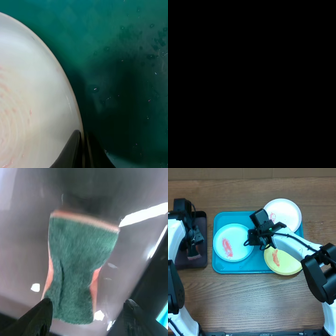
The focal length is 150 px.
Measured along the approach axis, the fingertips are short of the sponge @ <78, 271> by 3.1 centimeters.
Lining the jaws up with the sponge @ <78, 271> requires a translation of 0.7 centimeters left and 0.6 centimeters up.
